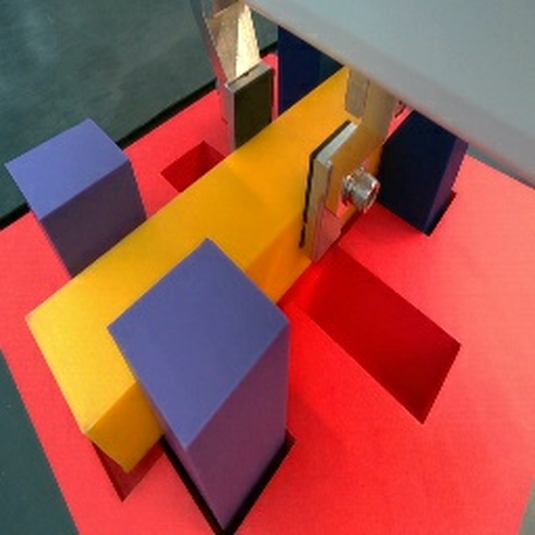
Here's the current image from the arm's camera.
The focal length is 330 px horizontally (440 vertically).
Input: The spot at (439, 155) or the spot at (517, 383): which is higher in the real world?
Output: It's the spot at (439, 155).
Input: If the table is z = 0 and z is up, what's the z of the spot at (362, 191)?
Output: Its height is 4.7 centimetres.
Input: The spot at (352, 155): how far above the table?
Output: It's 5.2 centimetres up.
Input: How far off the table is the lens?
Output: The camera is at 11.6 centimetres.
